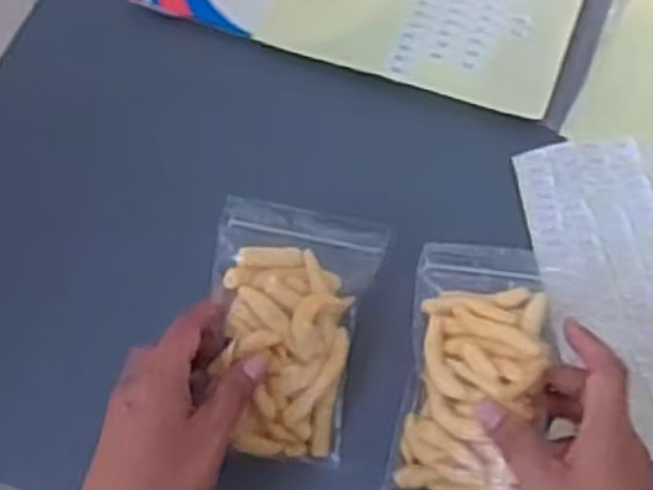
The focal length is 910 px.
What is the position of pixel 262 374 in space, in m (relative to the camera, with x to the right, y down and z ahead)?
(-0.035, 0.071, 0.507)

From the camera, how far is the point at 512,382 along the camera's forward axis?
48.5 cm

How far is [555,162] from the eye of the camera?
59.4cm

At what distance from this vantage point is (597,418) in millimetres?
444

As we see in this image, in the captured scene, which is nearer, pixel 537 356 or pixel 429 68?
pixel 537 356

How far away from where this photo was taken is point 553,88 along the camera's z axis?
60.2cm

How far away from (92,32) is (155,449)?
0.330 m

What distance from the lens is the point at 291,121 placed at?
0.646 meters

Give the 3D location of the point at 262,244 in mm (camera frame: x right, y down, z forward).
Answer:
(-37, 0, 527)

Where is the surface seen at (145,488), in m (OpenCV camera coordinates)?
(-0.083, 0.112, 0.434)

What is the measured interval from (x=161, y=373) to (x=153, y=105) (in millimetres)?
245

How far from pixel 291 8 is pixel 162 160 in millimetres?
143

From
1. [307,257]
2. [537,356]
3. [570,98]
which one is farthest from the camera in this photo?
[570,98]

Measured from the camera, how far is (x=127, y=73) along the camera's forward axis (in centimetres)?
64.6

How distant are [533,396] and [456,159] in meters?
0.195

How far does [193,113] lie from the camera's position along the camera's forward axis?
655 mm

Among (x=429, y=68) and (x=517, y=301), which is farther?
(x=429, y=68)

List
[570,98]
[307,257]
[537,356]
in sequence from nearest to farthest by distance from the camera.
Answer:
[537,356] → [307,257] → [570,98]

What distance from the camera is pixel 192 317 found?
0.508 meters

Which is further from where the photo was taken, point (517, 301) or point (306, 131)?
point (306, 131)

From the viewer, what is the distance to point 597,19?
0.629 metres

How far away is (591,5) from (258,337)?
33.7cm

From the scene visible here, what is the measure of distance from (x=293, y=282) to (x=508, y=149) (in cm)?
18.3
